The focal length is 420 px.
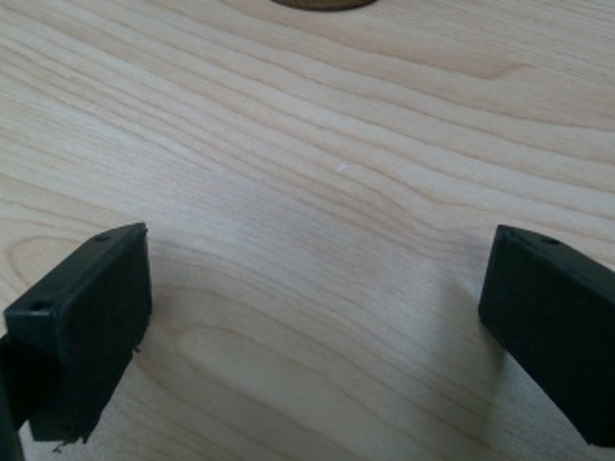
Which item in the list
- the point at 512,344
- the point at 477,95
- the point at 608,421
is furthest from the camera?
the point at 477,95

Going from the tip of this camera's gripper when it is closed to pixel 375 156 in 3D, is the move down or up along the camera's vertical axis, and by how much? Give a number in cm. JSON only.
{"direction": "up", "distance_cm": 3.1}

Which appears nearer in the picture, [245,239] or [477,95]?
[245,239]

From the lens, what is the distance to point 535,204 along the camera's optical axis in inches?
4.87

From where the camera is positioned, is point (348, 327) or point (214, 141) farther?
point (214, 141)

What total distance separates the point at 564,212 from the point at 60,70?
0.17 meters

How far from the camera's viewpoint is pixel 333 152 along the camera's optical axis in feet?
0.42

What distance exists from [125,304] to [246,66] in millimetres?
96

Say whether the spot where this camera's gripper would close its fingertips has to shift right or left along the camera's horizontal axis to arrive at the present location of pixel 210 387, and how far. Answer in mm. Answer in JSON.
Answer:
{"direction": "left", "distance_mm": 22}

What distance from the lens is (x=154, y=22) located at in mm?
149

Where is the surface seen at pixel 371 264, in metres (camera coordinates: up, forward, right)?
(-0.009, 0.111, 0.017)

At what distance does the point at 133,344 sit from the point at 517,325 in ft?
0.25

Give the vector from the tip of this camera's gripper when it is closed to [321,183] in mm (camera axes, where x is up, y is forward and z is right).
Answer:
(22, 9, 4)

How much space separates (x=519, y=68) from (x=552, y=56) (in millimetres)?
14

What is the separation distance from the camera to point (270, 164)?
0.12 meters

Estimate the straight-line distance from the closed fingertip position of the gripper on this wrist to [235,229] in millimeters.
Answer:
21

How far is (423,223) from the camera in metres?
0.12

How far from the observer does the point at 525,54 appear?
15.2 centimetres

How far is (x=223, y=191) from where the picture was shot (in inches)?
4.66

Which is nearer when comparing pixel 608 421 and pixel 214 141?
pixel 608 421

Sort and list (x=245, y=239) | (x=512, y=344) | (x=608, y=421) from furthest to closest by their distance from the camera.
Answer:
(x=245, y=239) > (x=512, y=344) > (x=608, y=421)

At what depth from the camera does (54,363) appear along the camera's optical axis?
58mm

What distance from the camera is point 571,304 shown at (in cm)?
7.1

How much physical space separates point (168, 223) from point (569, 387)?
0.10 m

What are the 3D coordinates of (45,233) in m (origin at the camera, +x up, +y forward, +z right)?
(-0.001, 0.108, -0.072)

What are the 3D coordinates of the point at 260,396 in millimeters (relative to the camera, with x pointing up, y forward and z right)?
(-38, 94, -11)

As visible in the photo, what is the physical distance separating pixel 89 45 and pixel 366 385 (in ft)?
0.47
